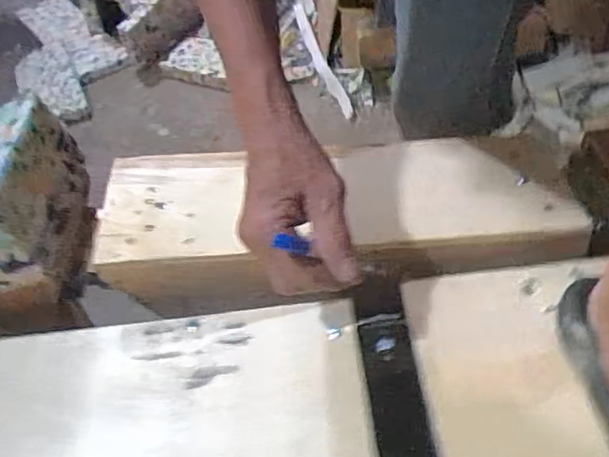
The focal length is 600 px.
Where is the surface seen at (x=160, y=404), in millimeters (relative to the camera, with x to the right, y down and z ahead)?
(-108, 131, 447)

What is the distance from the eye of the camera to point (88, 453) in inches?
16.31

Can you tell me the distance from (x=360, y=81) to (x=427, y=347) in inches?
46.70

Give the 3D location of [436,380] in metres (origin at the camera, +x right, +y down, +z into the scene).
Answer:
(0.095, 0.110, 0.433)

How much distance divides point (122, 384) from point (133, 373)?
1.3 cm

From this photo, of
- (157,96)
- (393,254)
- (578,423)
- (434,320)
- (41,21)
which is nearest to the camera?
(578,423)

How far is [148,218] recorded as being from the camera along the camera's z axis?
53.0cm

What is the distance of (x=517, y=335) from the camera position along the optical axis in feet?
1.51

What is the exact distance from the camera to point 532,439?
15.75 inches

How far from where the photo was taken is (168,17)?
5.876 ft

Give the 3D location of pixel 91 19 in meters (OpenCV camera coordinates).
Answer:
(-0.744, -0.728, 2.091)

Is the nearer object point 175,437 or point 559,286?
point 175,437

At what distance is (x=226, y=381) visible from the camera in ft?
1.50

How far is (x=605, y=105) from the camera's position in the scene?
4.449 ft

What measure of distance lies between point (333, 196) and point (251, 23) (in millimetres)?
136

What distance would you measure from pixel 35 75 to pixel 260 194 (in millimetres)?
1736

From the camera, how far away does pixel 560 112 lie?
55.32 inches

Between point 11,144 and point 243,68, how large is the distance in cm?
22.5

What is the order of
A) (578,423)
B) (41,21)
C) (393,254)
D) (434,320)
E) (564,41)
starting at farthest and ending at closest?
1. (41,21)
2. (564,41)
3. (393,254)
4. (434,320)
5. (578,423)

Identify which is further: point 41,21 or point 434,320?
point 41,21

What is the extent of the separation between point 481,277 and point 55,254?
0.36m

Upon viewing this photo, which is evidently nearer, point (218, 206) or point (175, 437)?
point (175, 437)

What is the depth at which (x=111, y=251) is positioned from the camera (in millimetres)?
491
